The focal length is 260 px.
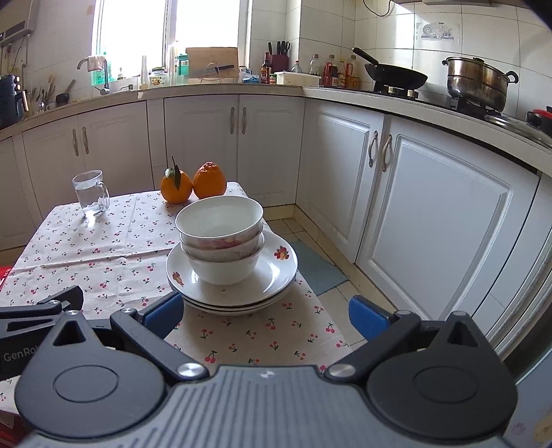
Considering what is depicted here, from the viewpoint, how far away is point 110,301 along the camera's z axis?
12.29 inches

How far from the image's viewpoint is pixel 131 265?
1.262 feet

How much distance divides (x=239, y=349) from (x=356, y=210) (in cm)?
90.9

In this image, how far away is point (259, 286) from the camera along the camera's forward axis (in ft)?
1.080

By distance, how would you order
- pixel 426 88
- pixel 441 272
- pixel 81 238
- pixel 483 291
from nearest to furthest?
pixel 81 238 → pixel 483 291 → pixel 441 272 → pixel 426 88

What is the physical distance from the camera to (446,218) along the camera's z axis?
0.634m

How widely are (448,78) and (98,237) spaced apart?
3.863 feet

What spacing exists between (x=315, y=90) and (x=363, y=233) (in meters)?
0.713

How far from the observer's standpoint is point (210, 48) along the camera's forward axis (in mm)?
1316

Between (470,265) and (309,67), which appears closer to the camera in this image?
(470,265)

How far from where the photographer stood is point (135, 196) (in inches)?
24.01

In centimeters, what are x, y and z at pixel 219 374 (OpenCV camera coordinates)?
(-1.1, 3.2, 5.3)

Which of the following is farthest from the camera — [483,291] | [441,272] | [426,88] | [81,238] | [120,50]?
[120,50]

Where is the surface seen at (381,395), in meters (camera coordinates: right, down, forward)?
(0.024, 0.034, 0.043)

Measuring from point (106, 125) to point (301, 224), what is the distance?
124.9 centimetres

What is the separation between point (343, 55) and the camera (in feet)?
4.434

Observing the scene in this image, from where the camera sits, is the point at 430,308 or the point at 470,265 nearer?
the point at 470,265

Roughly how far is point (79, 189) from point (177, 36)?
4.940ft

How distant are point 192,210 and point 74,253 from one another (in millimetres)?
288

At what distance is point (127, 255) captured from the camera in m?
0.404

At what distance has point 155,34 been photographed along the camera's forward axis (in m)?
1.214

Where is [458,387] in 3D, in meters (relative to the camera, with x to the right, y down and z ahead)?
(0.043, 0.034, 0.038)

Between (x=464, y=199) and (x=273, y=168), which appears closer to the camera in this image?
(x=464, y=199)
